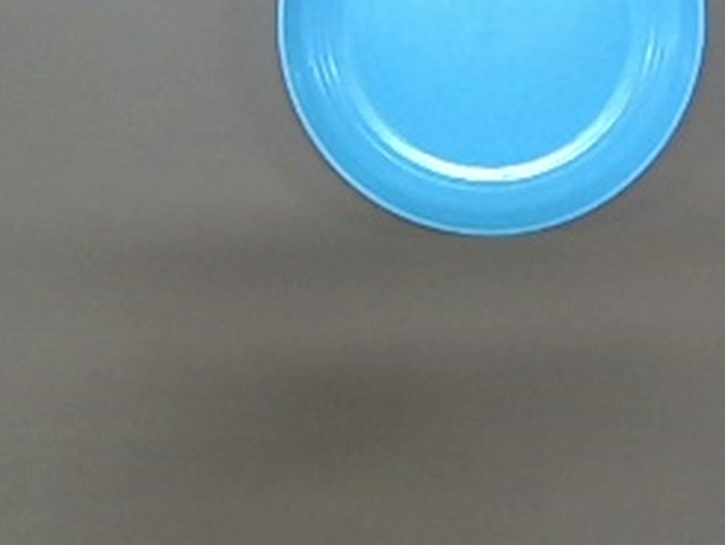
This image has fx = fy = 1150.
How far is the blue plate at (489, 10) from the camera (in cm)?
53.3
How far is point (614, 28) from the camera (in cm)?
55.0
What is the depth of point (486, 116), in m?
0.556
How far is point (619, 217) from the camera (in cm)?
57.3
